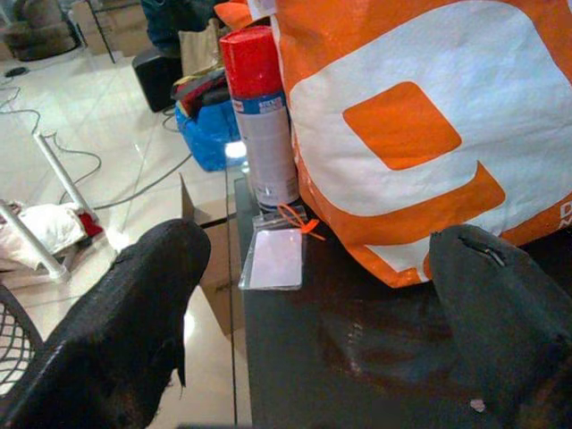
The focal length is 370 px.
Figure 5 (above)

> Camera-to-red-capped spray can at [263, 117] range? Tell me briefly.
Maybe 356 mm.
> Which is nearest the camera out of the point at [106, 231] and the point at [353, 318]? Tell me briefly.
The point at [353, 318] is closer to the camera.
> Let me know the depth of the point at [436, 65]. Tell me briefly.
219 mm or so.
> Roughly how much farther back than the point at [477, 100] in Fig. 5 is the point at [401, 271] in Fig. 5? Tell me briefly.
About 87 mm.
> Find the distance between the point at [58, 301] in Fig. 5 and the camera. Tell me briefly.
Maybe 1034 mm.
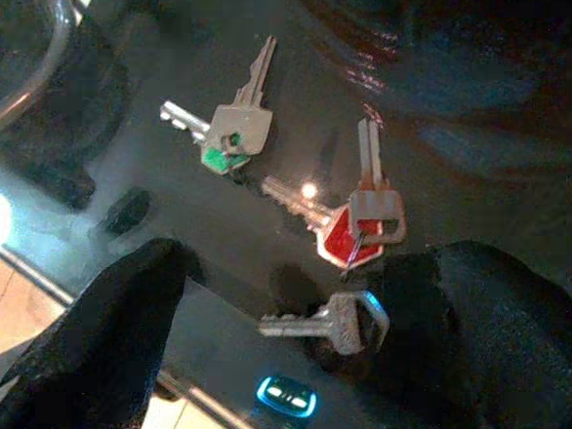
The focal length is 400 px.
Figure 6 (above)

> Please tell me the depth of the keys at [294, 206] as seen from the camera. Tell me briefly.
Depth: 140 mm.
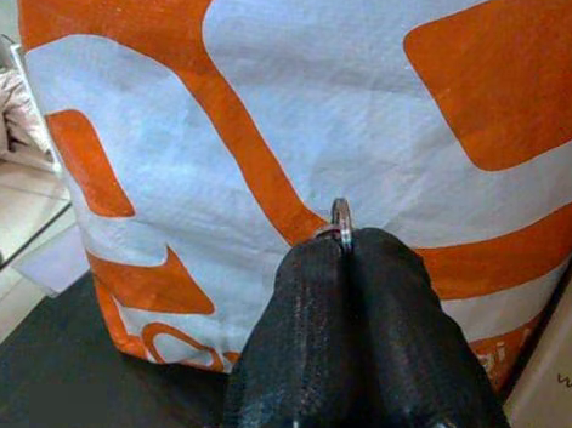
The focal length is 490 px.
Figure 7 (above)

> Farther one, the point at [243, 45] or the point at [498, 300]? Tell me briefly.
The point at [498, 300] sits farther back.
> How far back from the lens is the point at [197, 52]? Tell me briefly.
Depth: 183 mm.
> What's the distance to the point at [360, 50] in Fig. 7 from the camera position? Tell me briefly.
The point at [360, 50] in Fig. 7 sits about 160 mm away.
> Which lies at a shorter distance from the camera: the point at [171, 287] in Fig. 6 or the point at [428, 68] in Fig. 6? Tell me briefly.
Should be the point at [171, 287] in Fig. 6.
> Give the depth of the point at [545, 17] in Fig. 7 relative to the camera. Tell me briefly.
It's roughly 148 mm from the lens.
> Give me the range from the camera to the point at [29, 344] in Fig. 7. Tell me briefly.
Somewhere near 362 mm.
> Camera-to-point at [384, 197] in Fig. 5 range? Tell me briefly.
Estimated at 272 mm.
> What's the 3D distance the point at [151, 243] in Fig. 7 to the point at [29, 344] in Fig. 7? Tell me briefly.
Estimated: 179 mm.
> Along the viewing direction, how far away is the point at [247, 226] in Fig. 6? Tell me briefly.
It's 150 mm away.
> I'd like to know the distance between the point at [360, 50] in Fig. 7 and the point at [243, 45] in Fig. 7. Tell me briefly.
~42 mm
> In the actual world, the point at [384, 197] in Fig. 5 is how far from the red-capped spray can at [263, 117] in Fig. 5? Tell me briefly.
My estimate is 152 mm.
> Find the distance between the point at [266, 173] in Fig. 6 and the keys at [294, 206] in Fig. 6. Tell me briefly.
Roughly 18 mm.
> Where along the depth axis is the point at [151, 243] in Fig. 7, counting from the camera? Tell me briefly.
252 mm.
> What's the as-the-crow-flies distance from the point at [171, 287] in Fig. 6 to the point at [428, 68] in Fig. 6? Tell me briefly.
approx 108 mm
